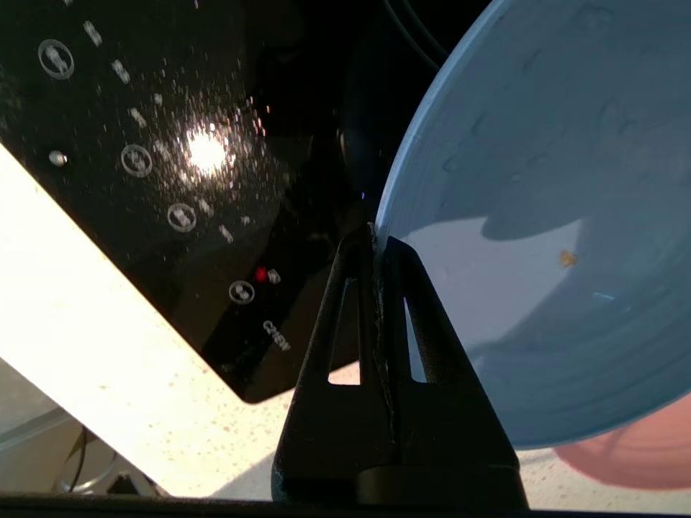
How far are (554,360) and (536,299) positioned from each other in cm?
3.2

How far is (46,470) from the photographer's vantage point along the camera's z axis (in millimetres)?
1368

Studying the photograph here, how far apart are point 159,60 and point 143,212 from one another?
0.217 ft

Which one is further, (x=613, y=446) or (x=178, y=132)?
(x=613, y=446)

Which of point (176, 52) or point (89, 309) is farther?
point (89, 309)

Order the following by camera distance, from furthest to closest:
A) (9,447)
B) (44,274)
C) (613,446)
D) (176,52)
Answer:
1. (9,447)
2. (613,446)
3. (44,274)
4. (176,52)

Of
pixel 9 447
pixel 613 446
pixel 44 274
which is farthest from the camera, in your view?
pixel 9 447

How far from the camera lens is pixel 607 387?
212 millimetres

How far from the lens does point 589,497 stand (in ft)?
1.15

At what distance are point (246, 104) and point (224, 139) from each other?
0.058ft

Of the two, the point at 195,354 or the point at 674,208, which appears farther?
the point at 195,354

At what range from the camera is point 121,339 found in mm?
247

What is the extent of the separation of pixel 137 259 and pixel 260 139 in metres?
0.09

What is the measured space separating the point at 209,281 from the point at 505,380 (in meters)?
0.15

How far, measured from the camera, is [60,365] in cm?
25.6

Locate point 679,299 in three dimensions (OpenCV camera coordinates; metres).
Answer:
(0.143, 0.017, 0.205)

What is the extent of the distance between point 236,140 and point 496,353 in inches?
5.80

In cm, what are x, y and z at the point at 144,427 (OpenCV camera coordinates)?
(-12.6, 10.5, 28.7)

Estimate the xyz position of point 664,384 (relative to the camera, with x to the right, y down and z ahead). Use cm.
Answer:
(13.9, 5.5, 20.8)

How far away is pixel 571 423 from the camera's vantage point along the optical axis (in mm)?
210

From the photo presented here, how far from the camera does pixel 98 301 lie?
233mm

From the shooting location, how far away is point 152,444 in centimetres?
29.7

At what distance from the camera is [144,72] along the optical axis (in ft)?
0.58
